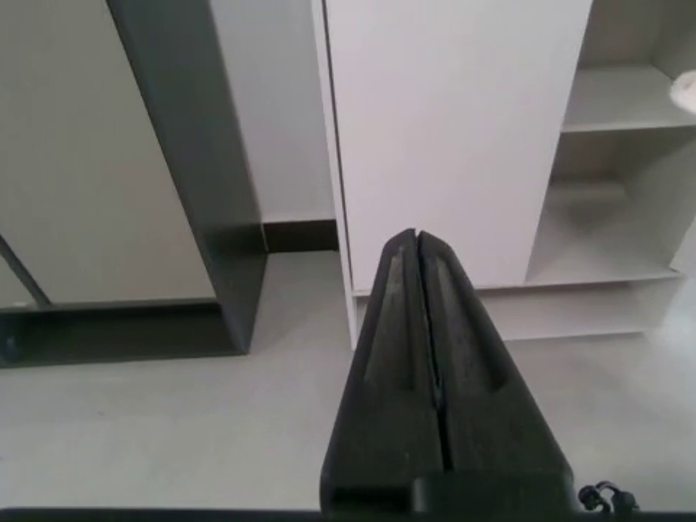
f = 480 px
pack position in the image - No pack in this image
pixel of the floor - (x=206, y=435)
